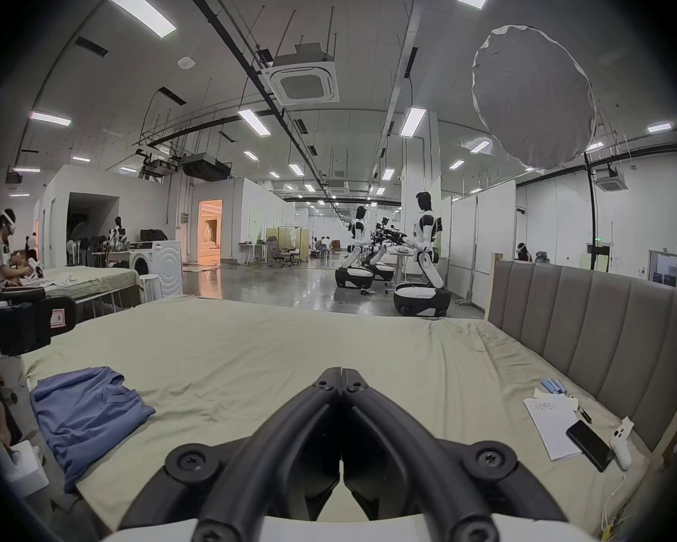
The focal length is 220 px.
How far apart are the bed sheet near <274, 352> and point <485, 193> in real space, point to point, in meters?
Somewhere around 3.420 m.
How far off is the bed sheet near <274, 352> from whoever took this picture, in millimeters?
Maybe 637 mm.
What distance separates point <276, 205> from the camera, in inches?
Somewhere near 317.8 in.
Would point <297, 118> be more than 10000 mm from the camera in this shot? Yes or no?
no
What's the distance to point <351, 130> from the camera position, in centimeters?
Depth: 654.5 cm.
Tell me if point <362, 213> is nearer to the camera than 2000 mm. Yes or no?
no
